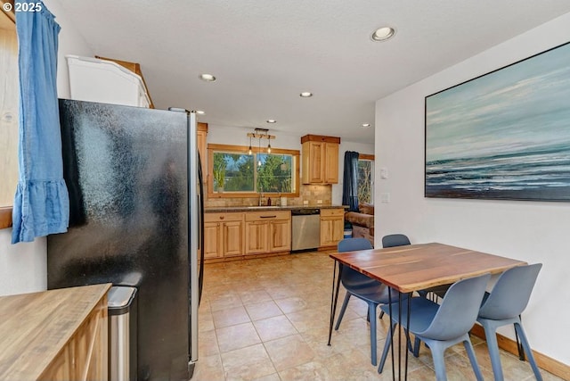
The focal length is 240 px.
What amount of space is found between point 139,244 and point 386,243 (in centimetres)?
215

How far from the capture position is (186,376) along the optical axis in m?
1.54

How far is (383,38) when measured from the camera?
6.11 feet

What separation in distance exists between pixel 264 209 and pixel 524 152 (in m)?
3.42

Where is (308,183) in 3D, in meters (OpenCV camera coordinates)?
(0.50, -0.15, 5.23)

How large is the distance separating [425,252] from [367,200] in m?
4.42

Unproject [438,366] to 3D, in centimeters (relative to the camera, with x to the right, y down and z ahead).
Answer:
(81, 92, 128)

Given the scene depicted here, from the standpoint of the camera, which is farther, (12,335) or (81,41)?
(81,41)

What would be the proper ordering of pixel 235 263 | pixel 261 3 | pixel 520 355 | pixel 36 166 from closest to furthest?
pixel 36 166, pixel 261 3, pixel 520 355, pixel 235 263

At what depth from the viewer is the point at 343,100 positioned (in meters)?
3.18

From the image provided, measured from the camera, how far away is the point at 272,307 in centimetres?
257

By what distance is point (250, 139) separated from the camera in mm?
4898

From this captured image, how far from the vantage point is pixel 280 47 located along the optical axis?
2002 mm

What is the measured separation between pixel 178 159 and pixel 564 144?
2.48 m

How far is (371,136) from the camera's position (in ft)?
17.6

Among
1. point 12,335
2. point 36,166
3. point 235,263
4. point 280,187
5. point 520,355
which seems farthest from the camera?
point 280,187

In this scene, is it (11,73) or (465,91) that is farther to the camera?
(465,91)

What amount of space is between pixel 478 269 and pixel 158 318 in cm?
206

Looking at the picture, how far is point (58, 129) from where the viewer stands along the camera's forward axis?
3.93 ft

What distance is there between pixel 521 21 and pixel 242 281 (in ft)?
11.9

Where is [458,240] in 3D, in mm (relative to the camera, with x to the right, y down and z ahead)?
(1578, 454, 2232)

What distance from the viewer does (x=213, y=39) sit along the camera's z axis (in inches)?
75.0

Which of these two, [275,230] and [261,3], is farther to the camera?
[275,230]
